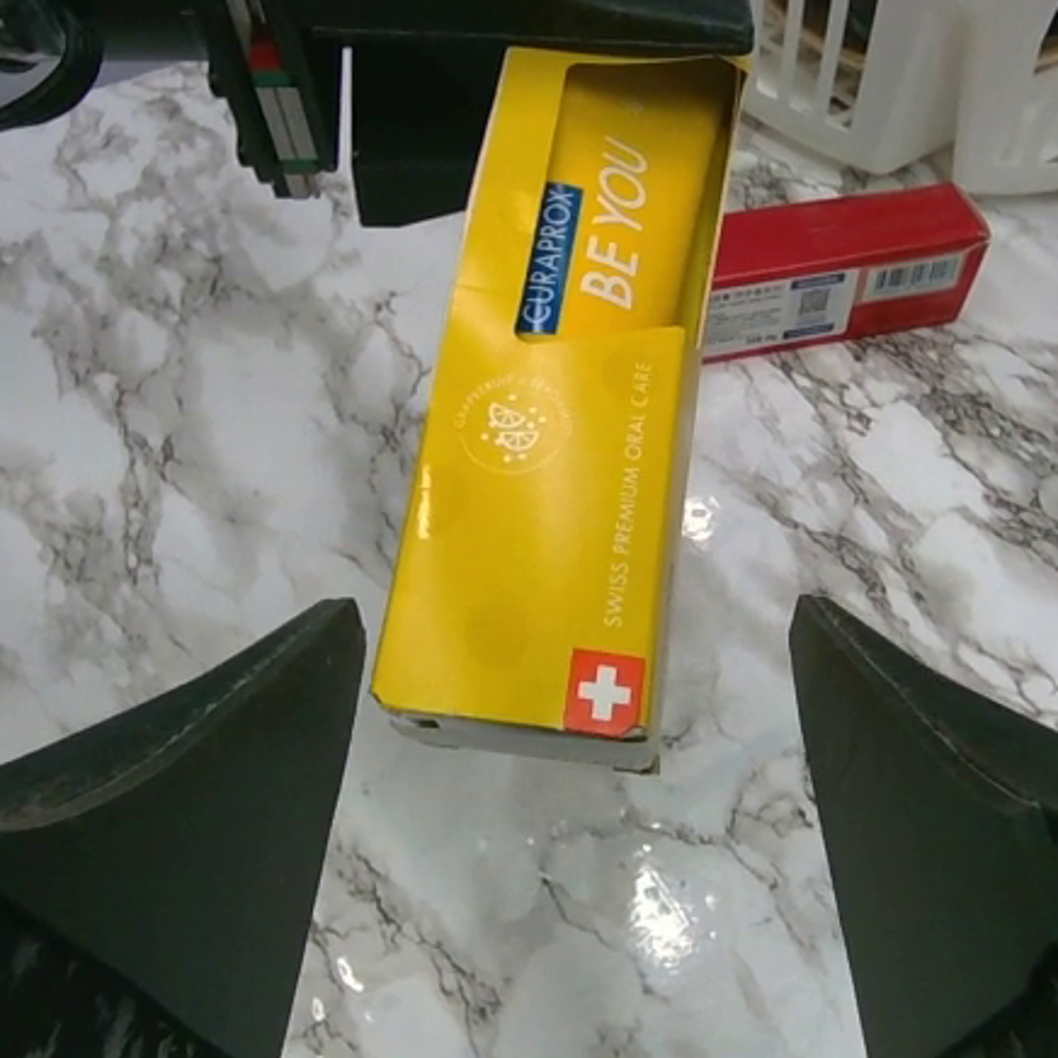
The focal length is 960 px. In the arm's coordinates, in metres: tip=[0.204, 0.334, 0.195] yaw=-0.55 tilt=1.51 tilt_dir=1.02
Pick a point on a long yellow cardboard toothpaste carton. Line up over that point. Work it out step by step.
Long yellow cardboard toothpaste carton: at (520, 646)
Where the gripper would land: (571, 621)
Gap right in the image ~ -0.005 m
Gap up in the image ~ -0.016 m
Image right, in the arm's axes = (cos(yaw), sin(yaw)) = (cos(-0.55), sin(-0.55)) = (0.853, -0.523)
Image up, in the arm's axes = (-sin(yaw), cos(yaw)) = (0.523, 0.853)
Move = gap right * image right + gap up * image up = -0.005 * (0.853, -0.523) + (-0.016) * (0.523, 0.853) = (-0.013, -0.011) m
New position = tip + move = (0.204, 0.334) + (-0.013, -0.011) = (0.191, 0.323) m
Length of the move = sqrt((-0.013)**2 + (-0.011)**2) = 0.017 m
Already lined up (within 0.02 m)? 0.017 < 0.02, so yes
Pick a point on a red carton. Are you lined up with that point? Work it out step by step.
Red carton: at (860, 265)
Where the gripper would land: (571, 621)
Gap right in the image ~ 0.115 m
Gap up in the image ~ 0.238 m
Image right, in the arm's axes = (cos(yaw), sin(yaw)) = (cos(-0.55), sin(-0.55)) = (0.853, -0.523)
Image up, in the arm's axes = (-sin(yaw), cos(yaw)) = (0.523, 0.853)
Move = gap right * image right + gap up * image up = 0.115 * (0.853, -0.523) + 0.238 * (0.523, 0.853) = (0.223, 0.143) m
New position = tip + move = (0.204, 0.334) + (0.223, 0.143) = (0.427, 0.477) m
Length of the move = sqrt(0.223**2 + 0.143**2) = 0.265 m
Lined up (within 0.02 m)? 0.265 >= 0.02, so no
